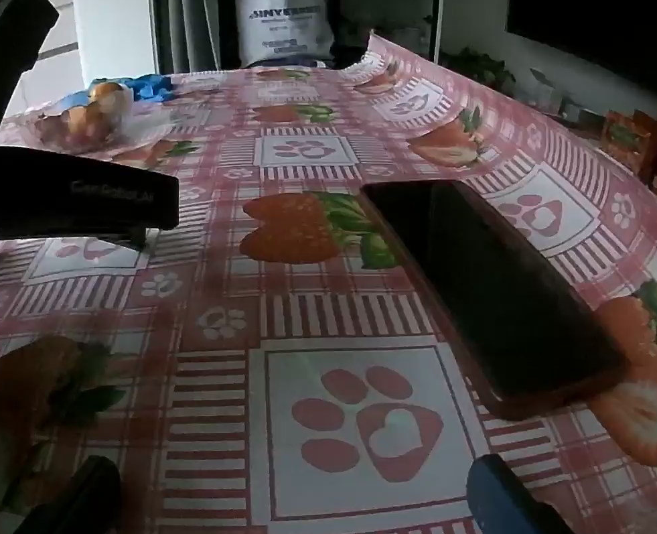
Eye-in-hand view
**Question:** closer to camera: the dark phone at (490, 295) or the bowl at (82, 124)?
**Answer:** dark phone

**Question:** How far back from the lens is the spot at pixel (280, 491)? Give it in metres.
**Answer:** 0.104

**Question:** Looking at this photo, is the spot at pixel (376, 0) or the spot at pixel (595, 396) farther from where the picture was taken?
**Answer:** spot at pixel (376, 0)

**Question:** What's the depth to the spot at pixel (465, 348)? Give it in metres.
**Answer:** 0.145

**Question:** Need depth of the spot at pixel (329, 156) from the camera. Give it in metres.
**Answer:** 0.315

**Question:** Camera-to-spot at pixel (540, 196) range? Give it in metres.
**Answer:** 0.243

